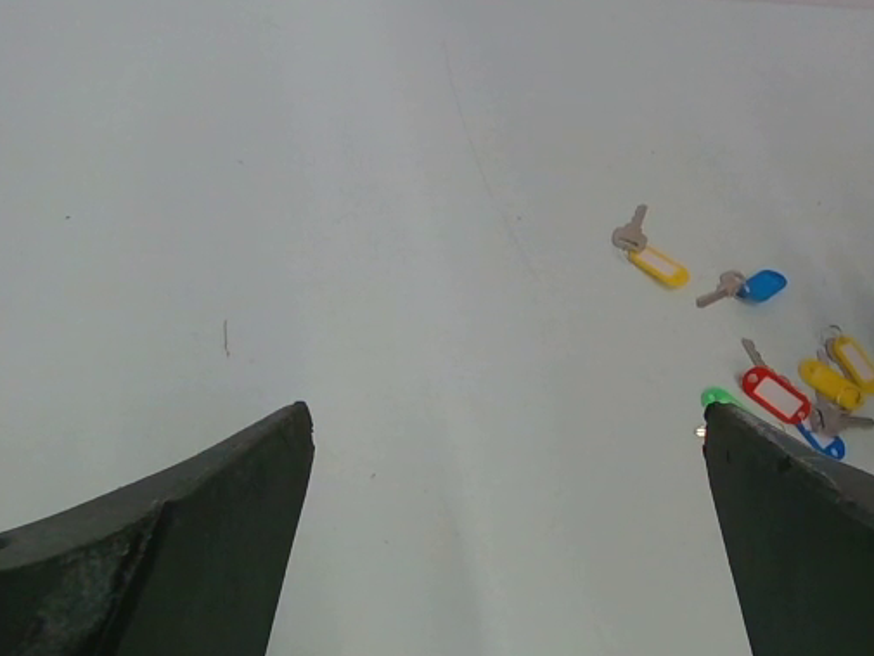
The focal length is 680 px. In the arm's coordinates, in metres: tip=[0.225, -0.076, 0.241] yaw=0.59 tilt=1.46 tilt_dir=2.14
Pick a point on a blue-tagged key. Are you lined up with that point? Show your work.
Blue-tagged key: pixel (767, 284)
Where the gripper would land if lowered vertically: (422, 623)
Gap right in the picture ≈ 0.239 m
Gap up in the picture ≈ 0.242 m
Picture right, in the arm's axes = (cos(yaw), sin(yaw)) = (cos(0.59), sin(0.59)) = (0.831, 0.556)
Picture up, in the arm's axes = (-sin(yaw), cos(yaw)) = (-0.556, 0.831)
Move = gap right × picture right + gap up × picture up = 0.239 × (0.831, 0.556) + 0.242 × (-0.556, 0.831) = (0.064, 0.334) m
Target = tip + move = (0.225, -0.076) + (0.064, 0.334) = (0.289, 0.258) m
Distance to move = √(0.064² + 0.334²) = 0.340 m
Lined up (within 0.02 m)? 0.340 ≥ 0.02, so no
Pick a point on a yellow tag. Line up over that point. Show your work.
Yellow tag: pixel (651, 260)
Where the gripper would land if lowered vertically: (422, 623)
Gap right in the picture ≈ 0.149 m
Gap up in the picture ≈ 0.252 m
Picture right, in the arm's axes = (cos(yaw), sin(yaw)) = (cos(0.59), sin(0.59)) = (0.831, 0.556)
Picture up, in the arm's axes = (-sin(yaw), cos(yaw)) = (-0.556, 0.831)
Move = gap right × picture right + gap up × picture up = 0.149 × (0.831, 0.556) + 0.252 × (-0.556, 0.831) = (-0.016, 0.292) m
Target = tip + move = (0.225, -0.076) + (-0.016, 0.292) = (0.209, 0.216) m
Distance to move = √((-0.016)² + 0.292²) = 0.292 m
Lined up before the move (within 0.02 m)? 0.292 ≥ 0.02, so no
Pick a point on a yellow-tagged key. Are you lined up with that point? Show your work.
Yellow-tagged key: pixel (816, 373)
Where the gripper would land if lowered vertically: (422, 623)
Gap right in the picture ≈ 0.264 m
Gap up in the picture ≈ 0.173 m
Picture right, in the arm's axes = (cos(yaw), sin(yaw)) = (cos(0.59), sin(0.59)) = (0.831, 0.556)
Picture up, in the arm's axes = (-sin(yaw), cos(yaw)) = (-0.556, 0.831)
Move = gap right × picture right + gap up × picture up = 0.264 × (0.831, 0.556) + 0.173 × (-0.556, 0.831) = (0.123, 0.291) m
Target = tip + move = (0.225, -0.076) + (0.123, 0.291) = (0.348, 0.215) m
Distance to move = √(0.123² + 0.291²) = 0.316 m
Lined up (within 0.02 m)? 0.316 ≥ 0.02, so no
